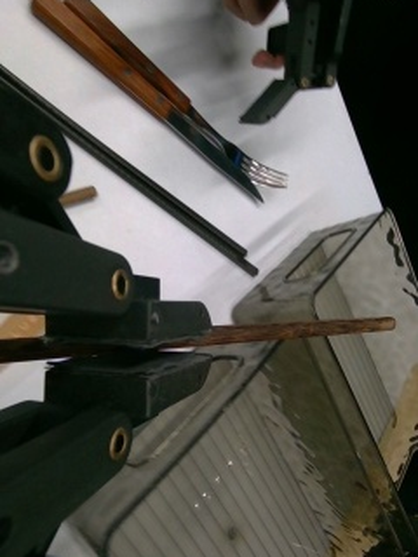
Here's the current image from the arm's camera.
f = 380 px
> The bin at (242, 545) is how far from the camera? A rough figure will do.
27 cm
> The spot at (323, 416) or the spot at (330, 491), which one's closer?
the spot at (323, 416)
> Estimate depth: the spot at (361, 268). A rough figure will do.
38 cm
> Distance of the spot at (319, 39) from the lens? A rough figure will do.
27 cm
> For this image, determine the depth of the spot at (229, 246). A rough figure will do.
30 cm
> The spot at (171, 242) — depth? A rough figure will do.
27 cm
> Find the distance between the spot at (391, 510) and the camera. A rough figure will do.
29 cm
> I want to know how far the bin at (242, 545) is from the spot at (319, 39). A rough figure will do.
36 cm
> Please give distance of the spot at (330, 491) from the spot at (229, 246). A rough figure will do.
21 cm
